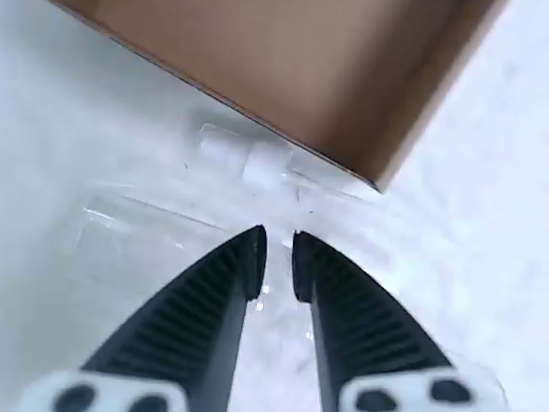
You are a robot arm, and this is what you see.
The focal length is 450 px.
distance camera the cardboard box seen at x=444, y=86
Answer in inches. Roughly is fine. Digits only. 6
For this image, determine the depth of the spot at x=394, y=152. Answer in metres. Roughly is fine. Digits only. 0.16
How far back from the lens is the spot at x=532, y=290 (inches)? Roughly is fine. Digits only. 8
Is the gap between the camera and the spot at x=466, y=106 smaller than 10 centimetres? nope
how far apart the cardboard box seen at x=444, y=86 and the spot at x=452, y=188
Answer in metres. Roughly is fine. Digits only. 0.07
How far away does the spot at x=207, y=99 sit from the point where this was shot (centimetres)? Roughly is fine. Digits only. 22
